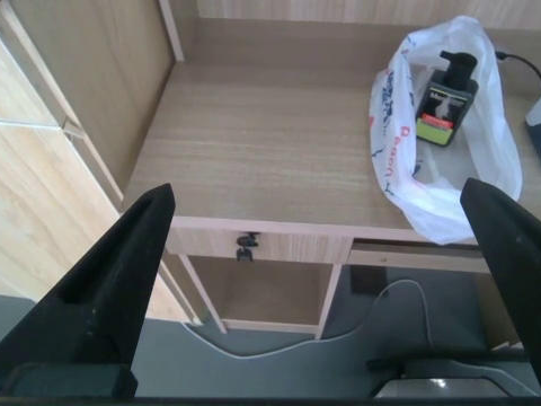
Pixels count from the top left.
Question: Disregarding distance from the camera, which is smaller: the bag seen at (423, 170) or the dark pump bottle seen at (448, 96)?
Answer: The dark pump bottle.

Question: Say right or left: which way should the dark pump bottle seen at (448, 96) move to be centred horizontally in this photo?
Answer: Left.

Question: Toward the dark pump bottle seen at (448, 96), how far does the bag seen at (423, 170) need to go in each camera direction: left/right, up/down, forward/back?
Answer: 0.017 metres to the right / 0.094 metres up / 0.043 metres back.

